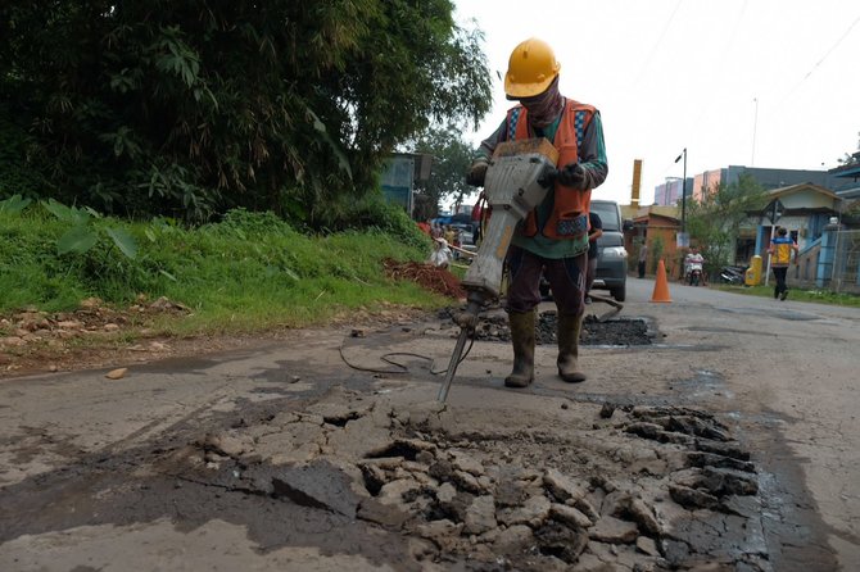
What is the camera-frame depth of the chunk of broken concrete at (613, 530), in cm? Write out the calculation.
Edge pixels: (589, 528), (638, 535)
Actual size parallel to the image plane ~ 13.6 cm
Apparent size = sqrt((638 - 589)**2 + (535 - 528)**2) = 49 px
Focal length ~ 640 px
Distance from the camera = focal length * actual size / apparent size = 640 * 13.6 / 49 = 177.6 cm
